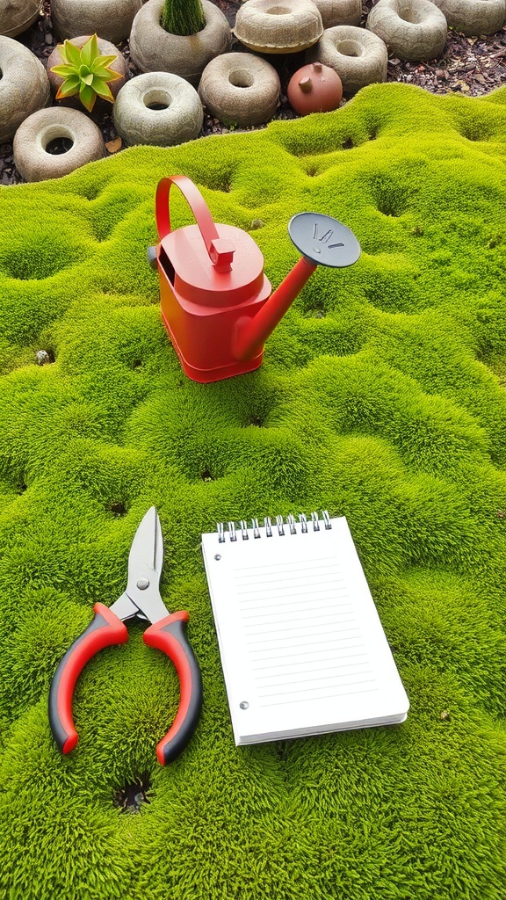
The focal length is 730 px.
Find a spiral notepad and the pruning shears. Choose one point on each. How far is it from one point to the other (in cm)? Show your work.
Spiral notepad: pixel (299, 631), depth ≈ 58.2 cm
Pruning shears: pixel (116, 633), depth ≈ 56.8 cm
Offset in the image plane ≈ 14.2 cm
Depth offset = 58.2 - 56.8 = 1.4 cm
Straight-line distance = sqrt(offset in the image plane^2 + depth offset^2) = sqrt(14.2^2 + 1.4^2) = 14.3 cm
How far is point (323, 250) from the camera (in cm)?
56.2
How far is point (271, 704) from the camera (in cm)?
54.7
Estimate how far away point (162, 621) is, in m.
0.573
